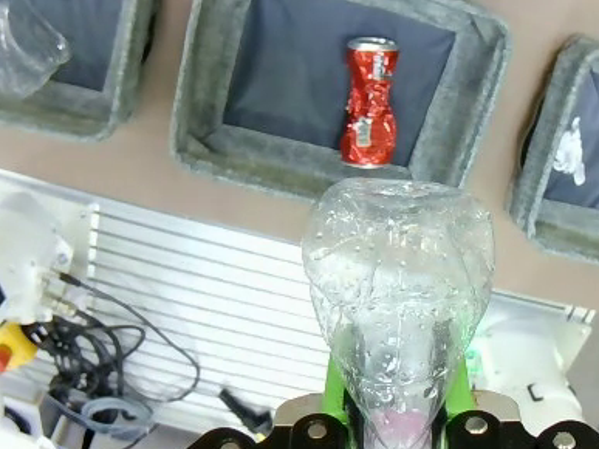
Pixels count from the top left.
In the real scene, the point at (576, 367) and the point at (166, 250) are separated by 169.6 centimetres, point to point.
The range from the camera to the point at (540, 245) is 55.3 centimetres.
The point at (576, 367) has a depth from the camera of 188.2 centimetres.
